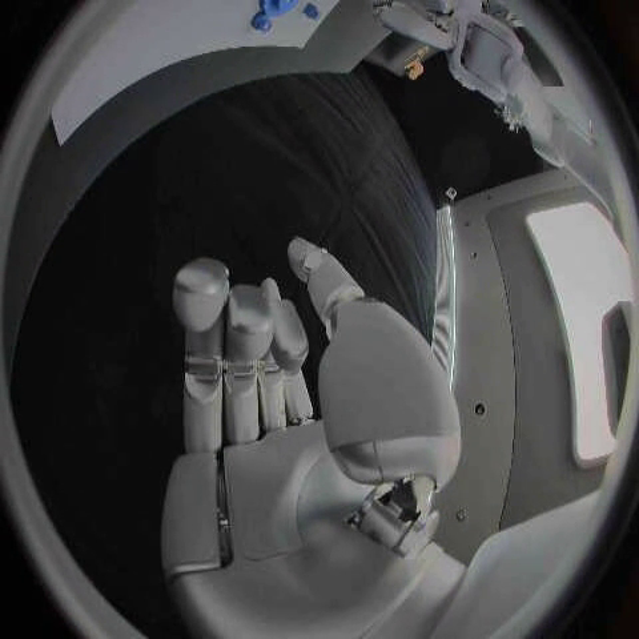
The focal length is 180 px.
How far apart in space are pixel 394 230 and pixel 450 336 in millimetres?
1124

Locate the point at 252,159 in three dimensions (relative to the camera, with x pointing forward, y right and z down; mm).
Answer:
(593, -247, -513)

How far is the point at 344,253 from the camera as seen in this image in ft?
2.98

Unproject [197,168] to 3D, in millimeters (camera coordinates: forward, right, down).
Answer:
(452, -390, -404)

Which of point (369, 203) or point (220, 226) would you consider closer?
point (220, 226)

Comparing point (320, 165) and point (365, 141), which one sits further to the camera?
point (365, 141)

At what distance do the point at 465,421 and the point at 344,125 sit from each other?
2156 mm

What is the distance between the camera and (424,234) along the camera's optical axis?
5.622 feet

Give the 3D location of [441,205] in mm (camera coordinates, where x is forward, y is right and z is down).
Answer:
(2229, 2016, -1436)

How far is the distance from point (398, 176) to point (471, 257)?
3.921 ft

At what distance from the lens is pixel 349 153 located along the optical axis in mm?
970

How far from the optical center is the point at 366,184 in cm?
106.5

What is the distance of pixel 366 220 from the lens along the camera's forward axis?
1.04 m

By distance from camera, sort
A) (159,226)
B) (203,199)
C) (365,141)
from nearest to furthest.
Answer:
(159,226), (203,199), (365,141)

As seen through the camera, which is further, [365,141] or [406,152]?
[406,152]

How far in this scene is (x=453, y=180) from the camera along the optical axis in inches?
71.91

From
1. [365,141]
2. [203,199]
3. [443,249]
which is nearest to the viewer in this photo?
[203,199]

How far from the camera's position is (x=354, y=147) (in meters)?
1.01

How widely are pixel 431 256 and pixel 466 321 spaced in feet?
2.42

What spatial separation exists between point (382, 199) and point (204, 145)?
3.878 ft

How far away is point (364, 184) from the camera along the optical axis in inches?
41.21

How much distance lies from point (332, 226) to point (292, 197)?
24.1 cm

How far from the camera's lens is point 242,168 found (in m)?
0.57
